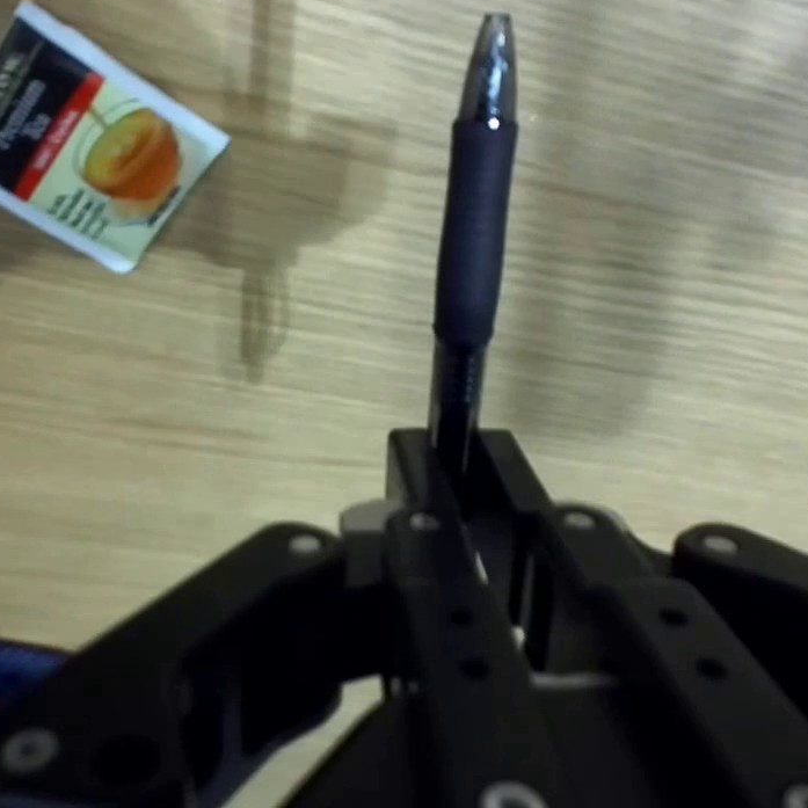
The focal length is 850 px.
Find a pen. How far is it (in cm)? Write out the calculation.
Position in the image: (477, 227)
Opposite edges: (441, 235), (504, 242)
Size in pixels = √((504 - 441)² + (242 - 235)²) = 63 px
Real size ≈ 1.1 cm
Distance from the camera = focal length × real size / size in pixels = 850 × 1.1 / 63 = 14.8 cm
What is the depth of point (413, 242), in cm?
27.6
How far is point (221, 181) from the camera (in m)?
0.257
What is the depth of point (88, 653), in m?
0.099
